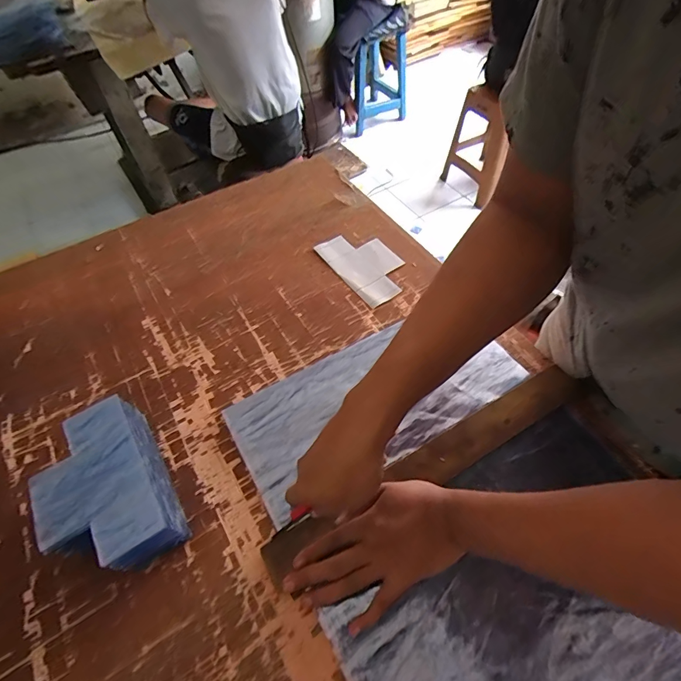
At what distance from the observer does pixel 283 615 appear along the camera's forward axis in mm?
392

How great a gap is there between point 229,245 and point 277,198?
15.2 cm

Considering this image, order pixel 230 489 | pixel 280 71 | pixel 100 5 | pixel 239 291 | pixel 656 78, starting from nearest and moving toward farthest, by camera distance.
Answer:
pixel 656 78, pixel 230 489, pixel 239 291, pixel 280 71, pixel 100 5

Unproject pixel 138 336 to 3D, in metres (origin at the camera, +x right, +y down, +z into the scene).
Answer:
(-0.304, -0.006, 0.599)

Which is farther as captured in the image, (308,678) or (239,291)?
(239,291)

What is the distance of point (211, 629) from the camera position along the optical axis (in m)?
0.387

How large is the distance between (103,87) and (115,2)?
358 mm

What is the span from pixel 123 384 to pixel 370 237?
1.518 ft

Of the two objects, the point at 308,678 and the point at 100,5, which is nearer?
the point at 308,678

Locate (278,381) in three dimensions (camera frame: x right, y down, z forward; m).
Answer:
(-0.084, 0.056, 0.539)

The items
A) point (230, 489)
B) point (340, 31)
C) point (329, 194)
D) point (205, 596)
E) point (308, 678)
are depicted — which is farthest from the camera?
point (340, 31)

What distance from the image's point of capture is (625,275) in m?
0.270

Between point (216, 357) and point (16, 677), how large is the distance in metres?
0.374

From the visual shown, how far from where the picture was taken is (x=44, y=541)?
0.377 metres

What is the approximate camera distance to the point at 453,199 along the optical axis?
2.175m

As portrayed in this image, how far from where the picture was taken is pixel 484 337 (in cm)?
35.1

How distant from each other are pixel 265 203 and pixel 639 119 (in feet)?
2.193

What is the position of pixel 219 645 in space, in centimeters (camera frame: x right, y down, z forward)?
(-11.6, 29.1, 38.0)

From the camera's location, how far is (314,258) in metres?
0.686

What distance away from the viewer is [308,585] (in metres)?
0.390

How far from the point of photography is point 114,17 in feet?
5.214

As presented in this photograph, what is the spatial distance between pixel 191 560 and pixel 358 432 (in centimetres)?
25.1

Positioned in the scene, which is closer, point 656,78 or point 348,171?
point 656,78
